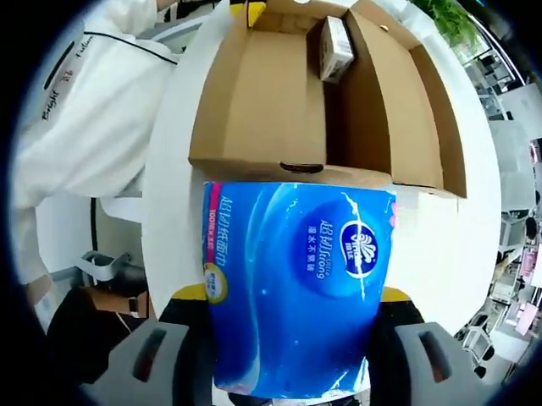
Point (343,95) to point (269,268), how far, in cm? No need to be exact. approx. 23 centimeters
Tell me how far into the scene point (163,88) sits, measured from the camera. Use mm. approx. 201 millimeters
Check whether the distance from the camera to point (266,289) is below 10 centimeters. yes
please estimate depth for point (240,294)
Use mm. approx. 64 millimeters
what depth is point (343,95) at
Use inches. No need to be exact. approx. 8 inches
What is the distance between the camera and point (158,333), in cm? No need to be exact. approx. 4 centimeters
